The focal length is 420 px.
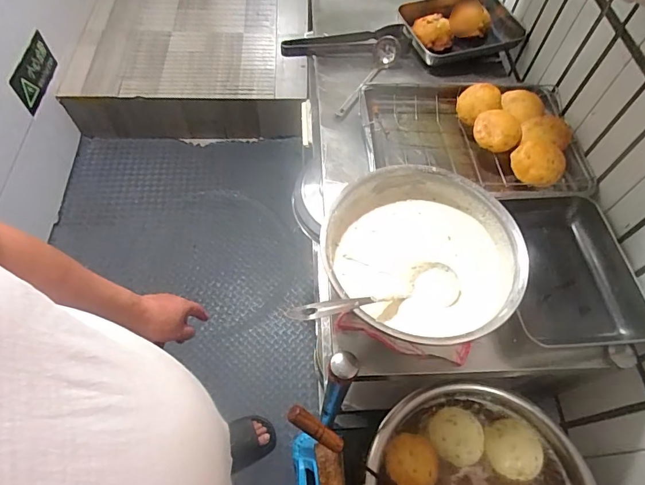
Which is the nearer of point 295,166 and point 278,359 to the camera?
point 278,359

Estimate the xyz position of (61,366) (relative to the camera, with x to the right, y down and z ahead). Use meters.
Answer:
(-0.157, 0.075, 0.253)

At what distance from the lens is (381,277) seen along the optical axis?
611 mm

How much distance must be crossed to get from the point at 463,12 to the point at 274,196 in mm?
920

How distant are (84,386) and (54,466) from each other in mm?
50

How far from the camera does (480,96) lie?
79.4 cm

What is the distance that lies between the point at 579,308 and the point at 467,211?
231 millimetres

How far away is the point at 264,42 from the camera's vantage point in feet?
5.688

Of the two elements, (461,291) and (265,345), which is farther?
(265,345)

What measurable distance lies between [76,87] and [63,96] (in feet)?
0.181

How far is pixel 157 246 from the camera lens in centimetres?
152.9

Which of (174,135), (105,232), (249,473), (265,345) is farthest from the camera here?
(174,135)

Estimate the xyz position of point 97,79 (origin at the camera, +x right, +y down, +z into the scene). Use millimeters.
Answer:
(-868, -629, 1621)

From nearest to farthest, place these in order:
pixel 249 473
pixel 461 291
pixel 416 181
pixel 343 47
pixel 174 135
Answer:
pixel 461 291 < pixel 416 181 < pixel 343 47 < pixel 249 473 < pixel 174 135

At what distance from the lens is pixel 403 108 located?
848mm

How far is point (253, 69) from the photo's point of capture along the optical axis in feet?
5.499

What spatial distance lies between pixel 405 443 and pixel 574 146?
57.4cm

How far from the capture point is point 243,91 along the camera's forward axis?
1.595 meters

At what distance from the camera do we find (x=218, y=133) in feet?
5.627

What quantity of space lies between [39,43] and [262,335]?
1.278 metres

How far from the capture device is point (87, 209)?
1.623 metres

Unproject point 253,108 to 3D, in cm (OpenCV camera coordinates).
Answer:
(-26.6, -52.0, 163.3)

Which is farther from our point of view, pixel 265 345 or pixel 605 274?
pixel 265 345
